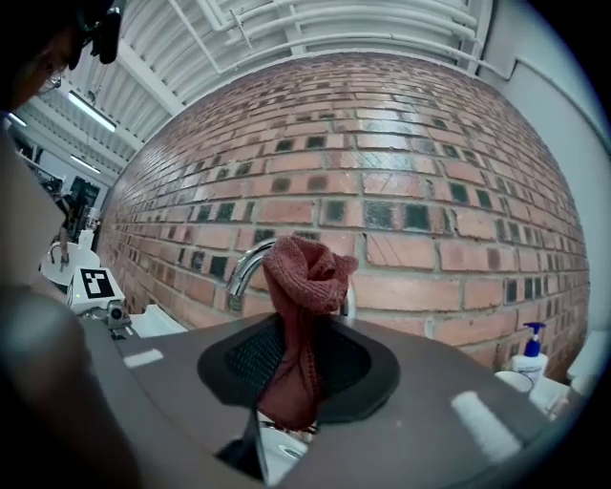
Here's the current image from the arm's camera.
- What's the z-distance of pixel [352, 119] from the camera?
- 298 millimeters
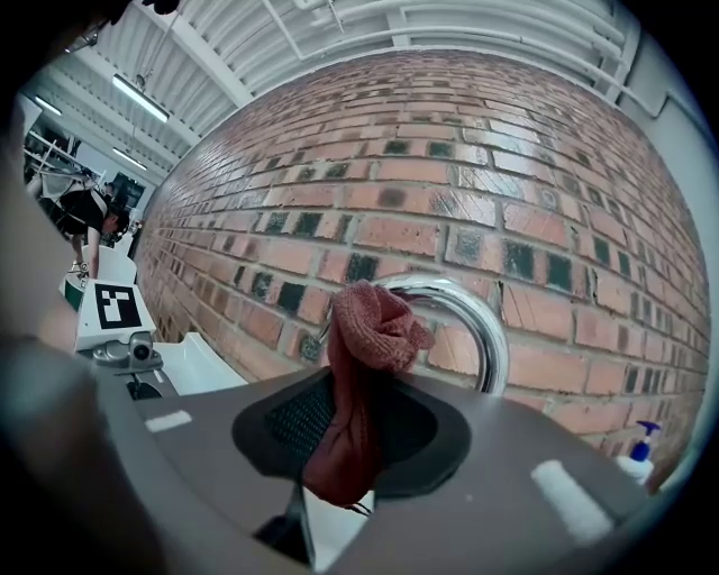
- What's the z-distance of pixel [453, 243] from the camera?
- 197 millimeters
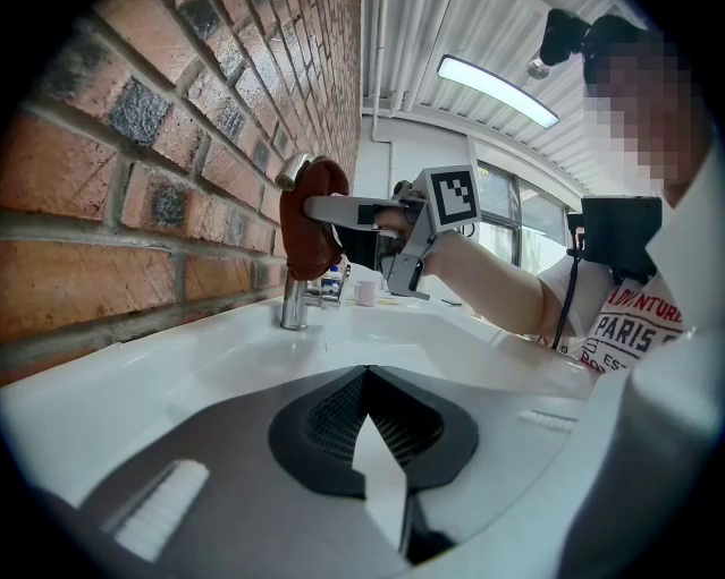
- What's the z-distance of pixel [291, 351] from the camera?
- 211 millimeters
